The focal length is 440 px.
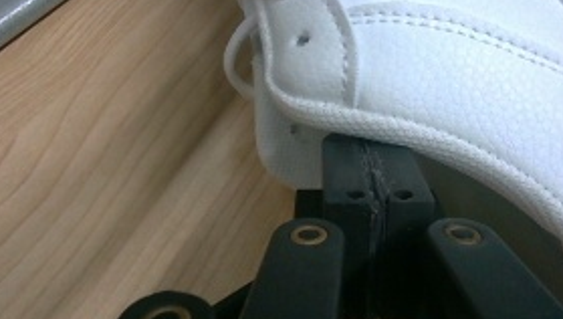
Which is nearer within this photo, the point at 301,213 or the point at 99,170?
the point at 301,213

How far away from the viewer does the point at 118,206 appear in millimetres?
147

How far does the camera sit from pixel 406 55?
87 millimetres

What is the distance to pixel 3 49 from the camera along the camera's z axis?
0.166 metres

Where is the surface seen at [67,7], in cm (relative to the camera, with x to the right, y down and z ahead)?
(-8.4, -6.0, 17.9)

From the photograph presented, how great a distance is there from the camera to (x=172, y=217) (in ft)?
0.484

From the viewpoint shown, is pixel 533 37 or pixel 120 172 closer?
pixel 533 37

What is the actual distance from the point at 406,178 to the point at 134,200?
0.322ft

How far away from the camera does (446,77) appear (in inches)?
3.34

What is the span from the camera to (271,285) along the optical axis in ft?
0.203

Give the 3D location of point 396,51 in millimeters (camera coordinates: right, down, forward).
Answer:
(24, -22, 87)

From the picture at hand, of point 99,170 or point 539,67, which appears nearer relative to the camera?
point 539,67

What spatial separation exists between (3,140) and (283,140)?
0.100m

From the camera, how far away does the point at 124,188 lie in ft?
0.490

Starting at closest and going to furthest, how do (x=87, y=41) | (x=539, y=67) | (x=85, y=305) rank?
(x=539, y=67) < (x=85, y=305) < (x=87, y=41)

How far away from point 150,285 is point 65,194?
1.60 inches

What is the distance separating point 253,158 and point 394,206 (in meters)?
0.090

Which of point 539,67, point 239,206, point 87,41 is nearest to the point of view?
point 539,67

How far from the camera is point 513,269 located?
0.202ft

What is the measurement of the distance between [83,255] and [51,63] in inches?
2.91

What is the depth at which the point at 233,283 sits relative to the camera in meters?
0.141

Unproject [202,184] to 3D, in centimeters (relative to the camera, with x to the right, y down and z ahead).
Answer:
(-2.7, 0.9, 15.4)

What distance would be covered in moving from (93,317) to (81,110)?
7.1cm
